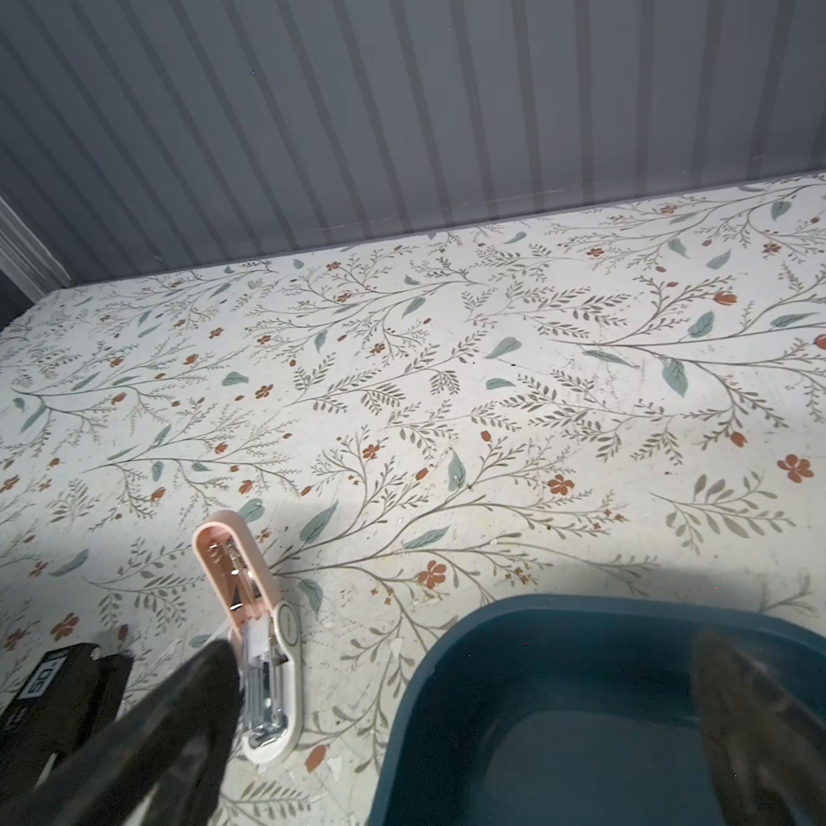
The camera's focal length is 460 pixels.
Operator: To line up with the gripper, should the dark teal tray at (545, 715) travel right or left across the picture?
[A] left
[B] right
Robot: [A]
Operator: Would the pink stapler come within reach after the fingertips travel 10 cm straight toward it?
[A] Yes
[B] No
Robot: [B]
